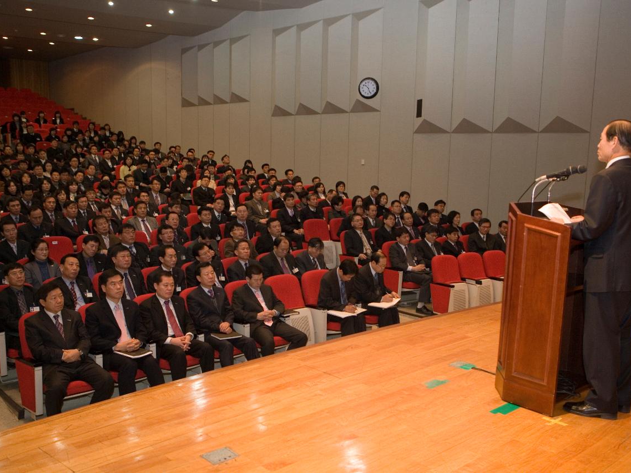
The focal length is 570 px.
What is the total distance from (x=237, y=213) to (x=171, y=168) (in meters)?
4.76

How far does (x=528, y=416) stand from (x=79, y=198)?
6249 mm

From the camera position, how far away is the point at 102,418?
7.93 feet

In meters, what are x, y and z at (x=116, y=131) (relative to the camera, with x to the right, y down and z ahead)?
(-5.90, -3.13, 16.85)

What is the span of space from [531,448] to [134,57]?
16.0 m

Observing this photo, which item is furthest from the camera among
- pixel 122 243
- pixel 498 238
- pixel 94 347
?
pixel 498 238

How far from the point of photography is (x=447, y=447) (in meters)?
2.12

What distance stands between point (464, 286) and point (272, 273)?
186 centimetres

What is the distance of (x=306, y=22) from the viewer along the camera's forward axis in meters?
11.1

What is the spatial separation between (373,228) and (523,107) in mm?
2809

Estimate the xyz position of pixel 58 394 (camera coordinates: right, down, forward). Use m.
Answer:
(-1.47, 0.90, 3.24)

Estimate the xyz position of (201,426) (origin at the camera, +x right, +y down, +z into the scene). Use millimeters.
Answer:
(-468, 778, 2324)

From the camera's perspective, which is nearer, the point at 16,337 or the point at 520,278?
the point at 520,278

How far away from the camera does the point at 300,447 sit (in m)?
2.14

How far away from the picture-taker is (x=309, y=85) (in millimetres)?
11196

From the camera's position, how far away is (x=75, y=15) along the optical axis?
11.8 m

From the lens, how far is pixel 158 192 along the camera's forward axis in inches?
349

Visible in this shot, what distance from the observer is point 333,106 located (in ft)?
35.5

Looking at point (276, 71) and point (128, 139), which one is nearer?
point (276, 71)

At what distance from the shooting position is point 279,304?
4.51m

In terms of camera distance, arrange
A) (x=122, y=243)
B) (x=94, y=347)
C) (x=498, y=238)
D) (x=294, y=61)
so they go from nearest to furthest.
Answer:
1. (x=94, y=347)
2. (x=122, y=243)
3. (x=498, y=238)
4. (x=294, y=61)

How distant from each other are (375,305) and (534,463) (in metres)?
2.64

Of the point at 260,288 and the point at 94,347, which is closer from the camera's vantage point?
the point at 94,347
